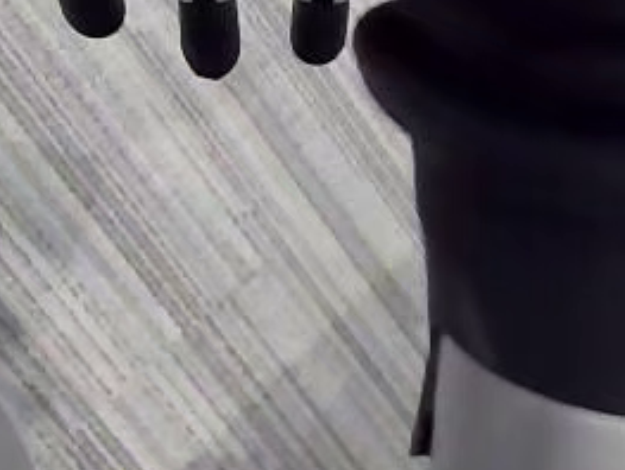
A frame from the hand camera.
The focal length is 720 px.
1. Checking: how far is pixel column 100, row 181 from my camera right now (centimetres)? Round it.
59 cm
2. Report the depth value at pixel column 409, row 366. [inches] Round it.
29 in
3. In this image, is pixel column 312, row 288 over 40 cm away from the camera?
yes
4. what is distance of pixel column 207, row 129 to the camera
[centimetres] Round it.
63 cm
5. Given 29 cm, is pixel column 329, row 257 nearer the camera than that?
no
